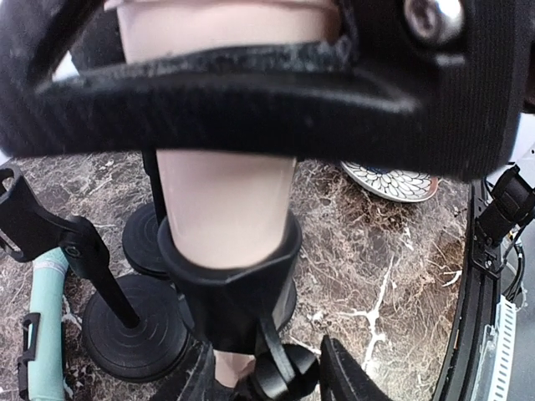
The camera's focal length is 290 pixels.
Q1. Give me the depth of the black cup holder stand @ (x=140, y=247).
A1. 11.6 inches

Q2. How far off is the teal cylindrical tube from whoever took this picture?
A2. 6.0 inches

